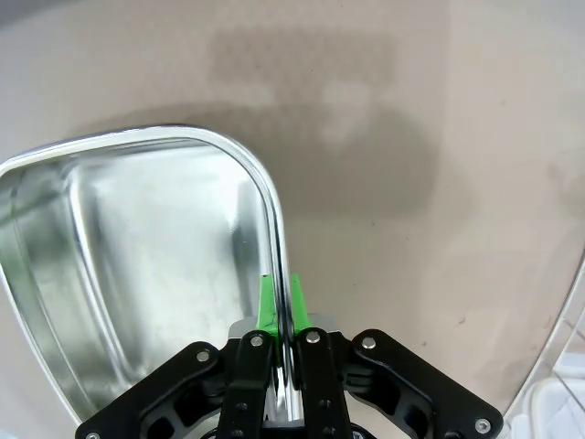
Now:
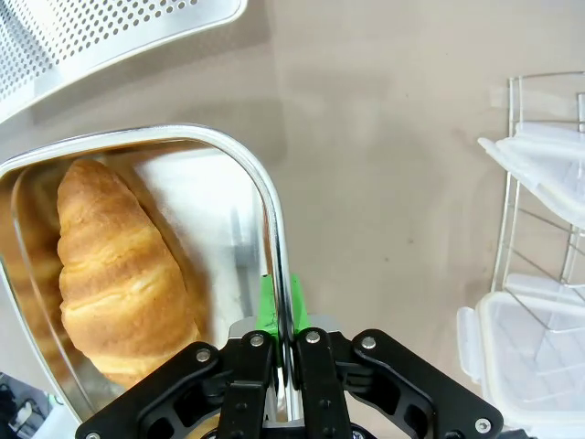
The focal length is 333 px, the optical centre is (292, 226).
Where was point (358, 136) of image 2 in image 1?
[422, 160]
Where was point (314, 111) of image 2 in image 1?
[353, 104]
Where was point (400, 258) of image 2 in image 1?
[443, 342]
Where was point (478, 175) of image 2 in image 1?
[563, 234]
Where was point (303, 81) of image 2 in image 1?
[337, 47]
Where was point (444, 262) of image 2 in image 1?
[495, 343]
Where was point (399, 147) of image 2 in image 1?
[480, 186]
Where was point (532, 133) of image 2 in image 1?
out of view
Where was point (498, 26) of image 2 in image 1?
out of view
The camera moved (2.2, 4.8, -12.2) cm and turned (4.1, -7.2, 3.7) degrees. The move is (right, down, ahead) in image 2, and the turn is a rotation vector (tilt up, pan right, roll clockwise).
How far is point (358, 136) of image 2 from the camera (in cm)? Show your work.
Same point in image 1: (422, 160)
Lens distortion: too large to triangulate
Depth ≈ 25.8 cm
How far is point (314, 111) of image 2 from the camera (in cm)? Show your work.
Same point in image 1: (353, 104)
Lens distortion: too large to triangulate
Depth ≈ 25.7 cm
